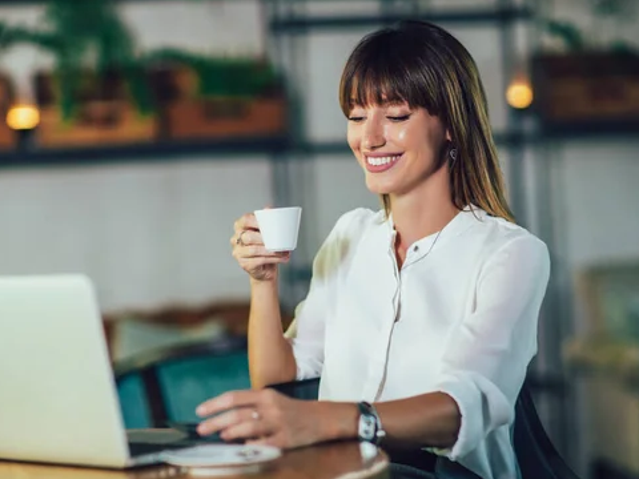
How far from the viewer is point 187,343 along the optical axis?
3.95 m

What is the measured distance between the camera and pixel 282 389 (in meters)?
1.84

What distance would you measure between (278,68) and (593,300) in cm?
139

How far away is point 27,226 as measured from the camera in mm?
4556

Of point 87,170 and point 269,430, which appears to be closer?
point 269,430

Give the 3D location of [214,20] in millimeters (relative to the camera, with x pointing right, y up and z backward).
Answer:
(-379, 794, -4622)

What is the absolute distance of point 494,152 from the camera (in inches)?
72.8

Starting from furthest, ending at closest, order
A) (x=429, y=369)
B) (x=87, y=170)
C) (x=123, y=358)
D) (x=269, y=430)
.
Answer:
(x=87, y=170)
(x=123, y=358)
(x=429, y=369)
(x=269, y=430)

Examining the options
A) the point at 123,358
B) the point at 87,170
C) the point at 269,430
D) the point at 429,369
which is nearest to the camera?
the point at 269,430

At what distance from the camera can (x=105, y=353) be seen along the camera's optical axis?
1282 millimetres

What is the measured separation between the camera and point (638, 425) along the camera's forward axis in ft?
13.5

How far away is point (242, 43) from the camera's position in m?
4.63

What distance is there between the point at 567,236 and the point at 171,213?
4.99 feet

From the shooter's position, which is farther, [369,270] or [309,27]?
[309,27]

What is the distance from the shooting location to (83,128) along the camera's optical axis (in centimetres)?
425

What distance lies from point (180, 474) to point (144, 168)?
11.1 feet

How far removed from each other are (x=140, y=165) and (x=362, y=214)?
8.80 ft

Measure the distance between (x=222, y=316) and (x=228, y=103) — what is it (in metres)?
0.73

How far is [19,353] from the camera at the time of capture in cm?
136

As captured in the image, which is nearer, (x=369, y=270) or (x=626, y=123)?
(x=369, y=270)

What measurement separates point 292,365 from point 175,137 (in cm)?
246

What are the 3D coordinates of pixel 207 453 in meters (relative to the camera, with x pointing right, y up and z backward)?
(-0.12, -0.23, -1.40)

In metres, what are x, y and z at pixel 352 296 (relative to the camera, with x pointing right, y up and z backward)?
(0.05, -0.08, -1.92)
